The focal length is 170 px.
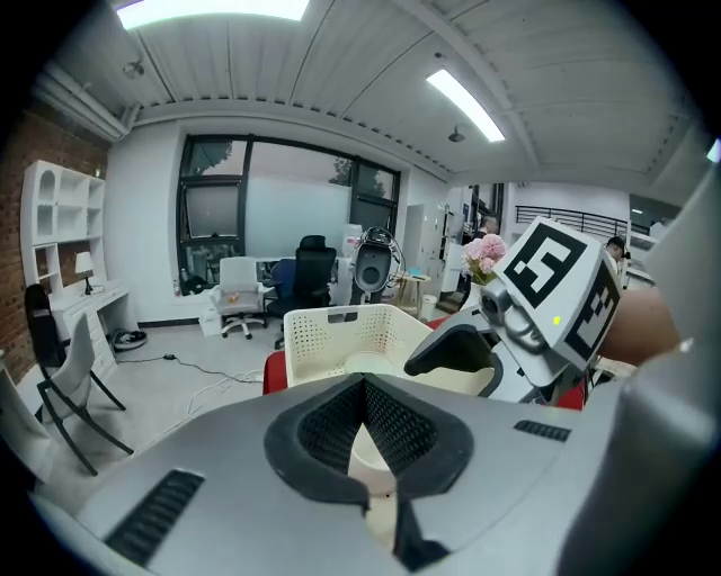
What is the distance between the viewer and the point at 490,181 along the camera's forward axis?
2370 millimetres

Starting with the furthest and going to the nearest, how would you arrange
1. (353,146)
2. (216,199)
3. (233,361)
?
(353,146), (216,199), (233,361)

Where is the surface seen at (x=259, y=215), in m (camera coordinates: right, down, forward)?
(-1.419, -1.071, 2.084)

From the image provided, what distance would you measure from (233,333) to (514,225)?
855.6 centimetres

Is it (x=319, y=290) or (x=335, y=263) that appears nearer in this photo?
(x=319, y=290)

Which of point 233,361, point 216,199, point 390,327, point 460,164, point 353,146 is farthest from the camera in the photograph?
point 460,164

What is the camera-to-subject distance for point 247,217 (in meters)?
2.007

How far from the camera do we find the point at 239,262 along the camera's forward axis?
71.31 inches

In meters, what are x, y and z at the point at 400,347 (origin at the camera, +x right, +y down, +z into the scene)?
(0.093, 0.130, 0.381)

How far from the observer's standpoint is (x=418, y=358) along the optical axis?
0.604 ft

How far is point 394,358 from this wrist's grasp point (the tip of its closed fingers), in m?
0.320

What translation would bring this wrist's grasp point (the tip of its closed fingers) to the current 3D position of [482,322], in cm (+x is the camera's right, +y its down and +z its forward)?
(10.9, -2.3, 3.3)

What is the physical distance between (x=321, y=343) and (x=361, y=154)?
3117 millimetres

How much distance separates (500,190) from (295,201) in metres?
7.077

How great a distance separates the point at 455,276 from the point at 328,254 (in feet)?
8.976

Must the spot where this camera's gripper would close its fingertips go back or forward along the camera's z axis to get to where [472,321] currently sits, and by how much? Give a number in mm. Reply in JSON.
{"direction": "forward", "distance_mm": 44}

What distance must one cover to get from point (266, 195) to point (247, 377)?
7.491ft

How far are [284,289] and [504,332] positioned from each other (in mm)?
2101

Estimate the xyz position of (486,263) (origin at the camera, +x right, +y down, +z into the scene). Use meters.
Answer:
(0.341, -0.075, 0.401)

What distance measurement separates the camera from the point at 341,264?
7.818ft

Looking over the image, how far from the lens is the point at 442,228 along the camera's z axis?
9.177ft

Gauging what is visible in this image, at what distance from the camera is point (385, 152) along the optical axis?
2.328 meters

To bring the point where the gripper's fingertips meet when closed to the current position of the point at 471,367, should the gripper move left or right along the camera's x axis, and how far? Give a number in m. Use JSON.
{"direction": "right", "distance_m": 0.125}

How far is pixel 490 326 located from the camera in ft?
0.429

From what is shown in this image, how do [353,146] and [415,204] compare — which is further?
[415,204]

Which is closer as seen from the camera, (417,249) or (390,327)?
(390,327)

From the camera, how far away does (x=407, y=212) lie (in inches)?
110.48
